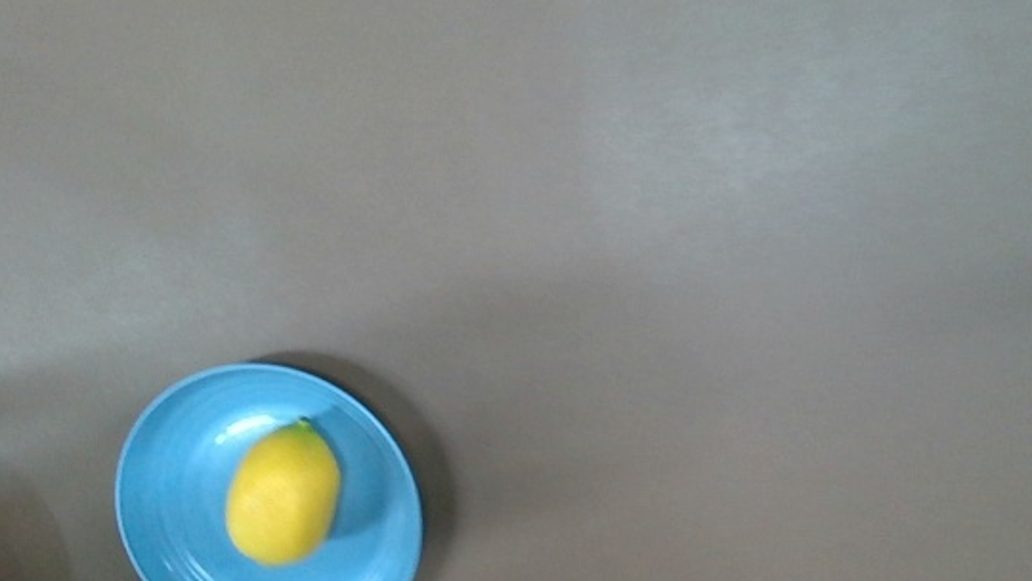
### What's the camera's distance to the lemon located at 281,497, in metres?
0.424 metres

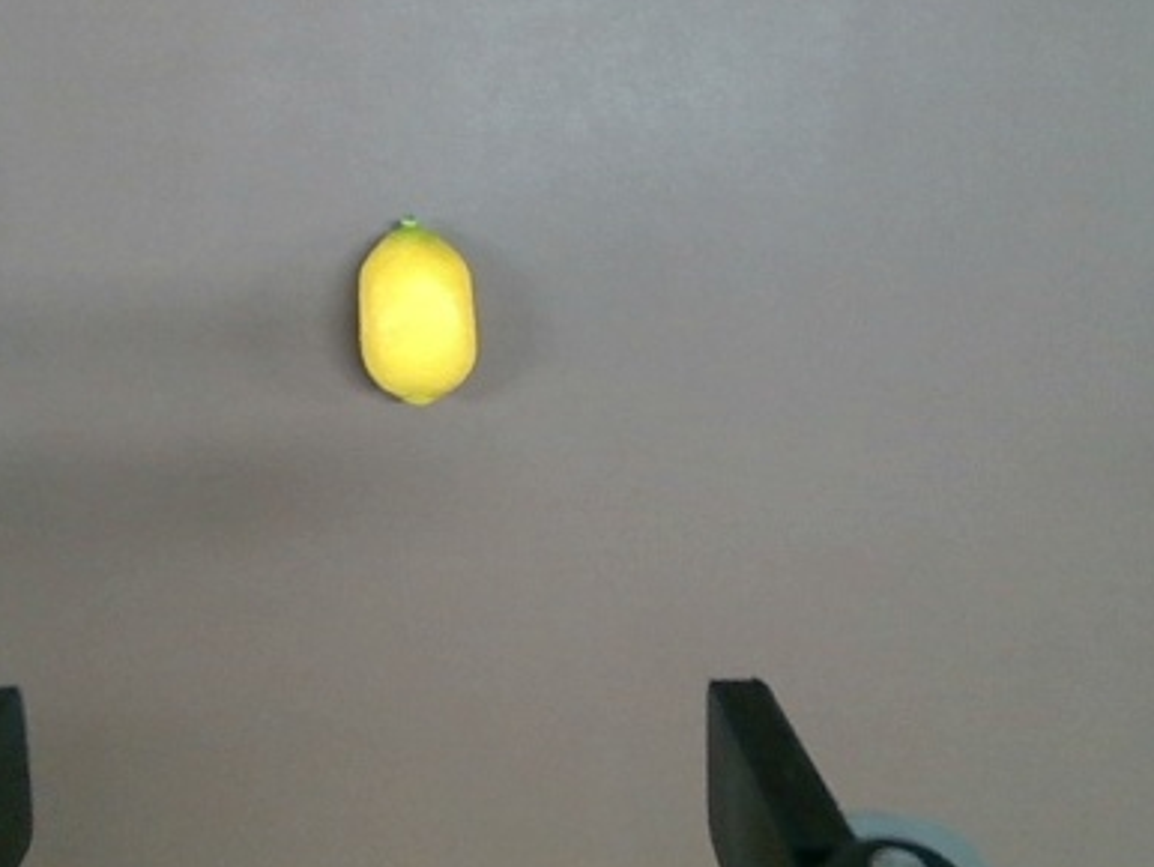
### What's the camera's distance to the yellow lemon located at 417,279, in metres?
0.554 metres

